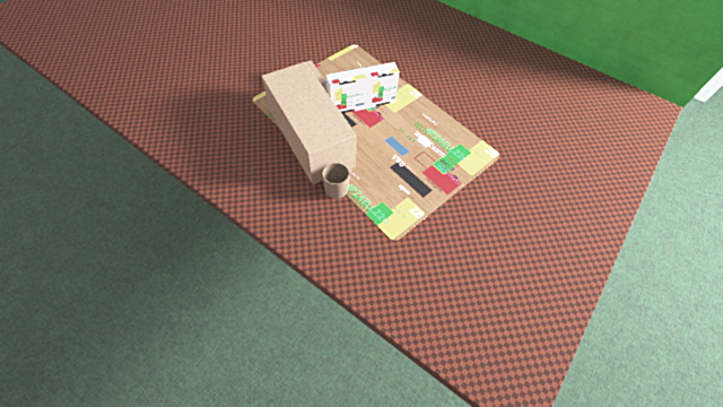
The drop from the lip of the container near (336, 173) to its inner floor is 0.05 m.
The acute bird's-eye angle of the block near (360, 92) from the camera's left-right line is 17°.
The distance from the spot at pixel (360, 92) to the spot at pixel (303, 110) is 0.16 m.
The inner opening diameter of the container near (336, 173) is 0.05 m.
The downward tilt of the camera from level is 58°.
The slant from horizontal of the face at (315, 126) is 0°.
